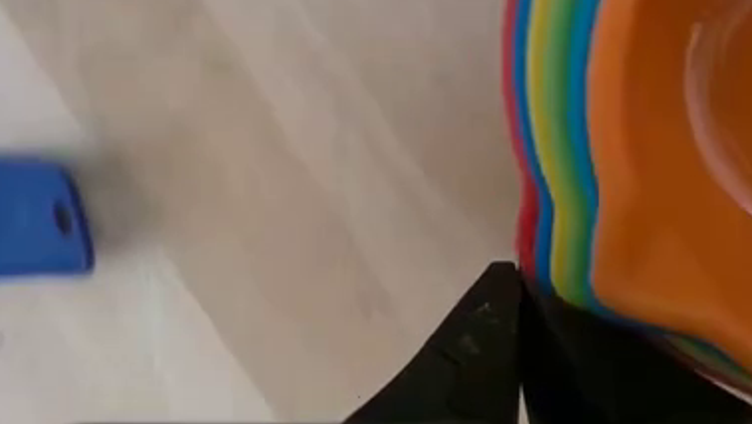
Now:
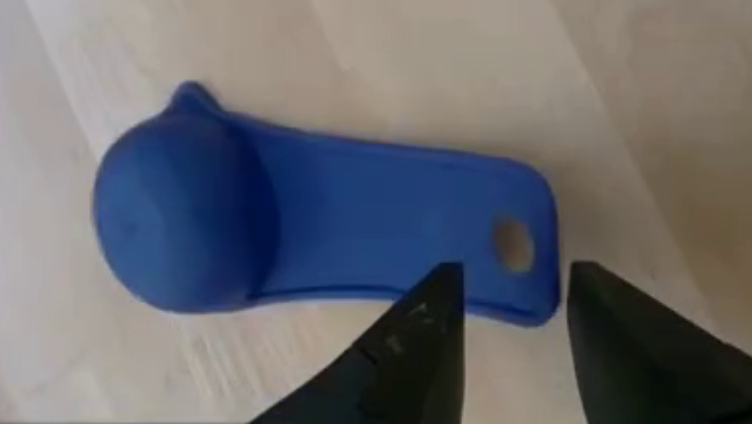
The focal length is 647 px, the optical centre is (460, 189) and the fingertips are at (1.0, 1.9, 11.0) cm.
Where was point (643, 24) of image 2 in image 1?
[89, 66]
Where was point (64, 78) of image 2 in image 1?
out of view
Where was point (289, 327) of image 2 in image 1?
out of view
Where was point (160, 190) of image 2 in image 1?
out of view
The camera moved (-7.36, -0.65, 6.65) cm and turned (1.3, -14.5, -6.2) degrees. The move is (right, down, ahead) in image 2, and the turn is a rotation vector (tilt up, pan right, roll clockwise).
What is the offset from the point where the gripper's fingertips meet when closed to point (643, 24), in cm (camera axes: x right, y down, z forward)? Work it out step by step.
In image 1: (89, 66)
Lens distortion: small
Without the rotation = (89, 66) rotated by (-1.3, 14.5, 6.2) degrees = (296, 65)
Disparity in x = 296 − 643 = -347 px
Pixels from centre = 296 − 460 = -164 px
Depth = (focal length × move right − pixels from centre × move ahead) / disparity = (647 × (-7.36) − (-164) × 6.65) / (-347) = (-4761.92 − (-1090.6)) / (-347) = -3671.32 / (-347) = 10.6 cm
Right of the camera = (x − centre x) × depth / focal length = (643 − 460) × 10.6 / 647 = 3.0 cm
Down from the camera = (y − centre y) × depth / focal length = (24 − 189) × 10.6 / 647 = -2.7 cm
Offset = (right, down, depth) − fingertips = (3.0, -2.7, 10.6) − (1.0, 1.9, 11.0) = (2.0, -4.6, -0.4) cm
Between the fingers? no
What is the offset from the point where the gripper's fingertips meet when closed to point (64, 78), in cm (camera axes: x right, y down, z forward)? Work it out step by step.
In image 1: out of view, so can't triangulate
Depth ≈ 18.6 cm
Right of the camera = (x − centre x) × depth / focal length = (64 − 460) × 18.6 / 647 = -11.4 cm
Down from the camera = (y − centre y) × depth / focal length = (78 − 189) × 18.6 / 647 = -3.2 cm
Offset = (right, down, depth) − fingertips = (-11.4, -3.2, 18.6) − (1.0, 1.9, 11.0) = (-12.4, -5.1, 7.6) cm
Between the fingers? no
